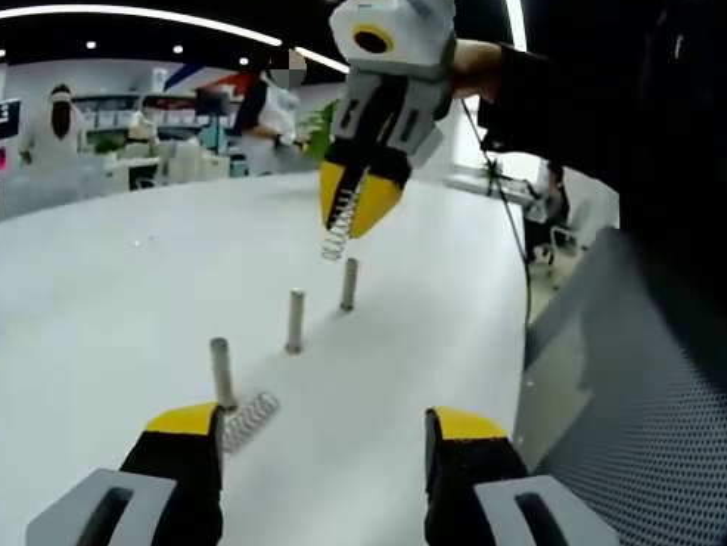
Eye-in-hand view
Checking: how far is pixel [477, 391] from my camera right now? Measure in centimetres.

Approximately 24.5 centimetres.

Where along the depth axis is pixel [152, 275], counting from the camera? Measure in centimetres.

Approximately 34.7 centimetres.

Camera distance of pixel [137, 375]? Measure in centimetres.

Approximately 19.1 centimetres.

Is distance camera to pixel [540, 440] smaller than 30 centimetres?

Yes.

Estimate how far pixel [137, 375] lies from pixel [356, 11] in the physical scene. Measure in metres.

Approximately 0.304 metres.

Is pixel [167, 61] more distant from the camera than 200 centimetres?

Yes.

